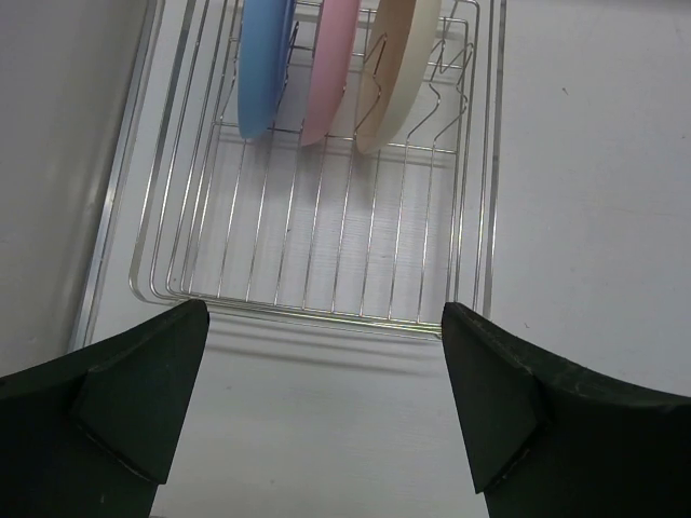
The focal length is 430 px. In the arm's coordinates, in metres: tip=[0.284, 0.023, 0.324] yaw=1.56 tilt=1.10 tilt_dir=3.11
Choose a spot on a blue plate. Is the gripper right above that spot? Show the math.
Blue plate: at (267, 18)
Where the gripper would land: (322, 340)
Gap right in the image ≈ -0.045 m
Gap up in the image ≈ 0.234 m
Image right, in the arm's axes = (cos(yaw), sin(yaw)) = (cos(1.56), sin(1.56)) = (0.011, 1.000)
Image up, in the arm's axes = (-sin(yaw), cos(yaw)) = (-1.000, 0.011)
Move = gap right × image right + gap up × image up = -0.045 × (0.011, 1.000) + 0.234 × (-1.000, 0.011) = (-0.234, -0.042) m
New position = tip + move = (0.284, 0.023) + (-0.234, -0.042) = (0.050, -0.019) m
Length of the move = √((-0.234)² + (-0.042)²) = 0.238 m
Lined up (within 0.02 m)? 0.238 ≥ 0.02, so no
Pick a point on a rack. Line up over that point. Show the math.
Rack: at (267, 227)
Where the gripper would land: (322, 340)
Gap right in the image ≈ -0.063 m
Gap up in the image ≈ 0.126 m
Image right, in the arm's axes = (cos(yaw), sin(yaw)) = (cos(1.56), sin(1.56)) = (0.011, 1.000)
Image up, in the arm's axes = (-sin(yaw), cos(yaw)) = (-1.000, 0.011)
Move = gap right × image right + gap up × image up = -0.063 × (0.011, 1.000) + 0.126 × (-1.000, 0.011) = (-0.127, -0.062) m
New position = tip + move = (0.284, 0.023) + (-0.127, -0.062) = (0.157, -0.039) m
Length of the move = √((-0.127)² + (-0.062)²) = 0.141 m
Lined up to begin with (within 0.02 m)? 0.141 ≥ 0.02, so no
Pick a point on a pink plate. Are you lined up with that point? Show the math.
Pink plate: at (337, 59)
Where the gripper would land: (322, 340)
Gap right in the image ≈ 0.009 m
Gap up in the image ≈ 0.212 m
Image right, in the arm's axes = (cos(yaw), sin(yaw)) = (cos(1.56), sin(1.56)) = (0.011, 1.000)
Image up, in the arm's axes = (-sin(yaw), cos(yaw)) = (-1.000, 0.011)
Move = gap right × image right + gap up × image up = 0.009 × (0.011, 1.000) + 0.212 × (-1.000, 0.011) = (-0.212, 0.011) m
New position = tip + move = (0.284, 0.023) + (-0.212, 0.011) = (0.072, 0.034) m
Length of the move = √((-0.212)² + 0.011²) = 0.212 m
Lined up (within 0.02 m)? 0.212 ≥ 0.02, so no
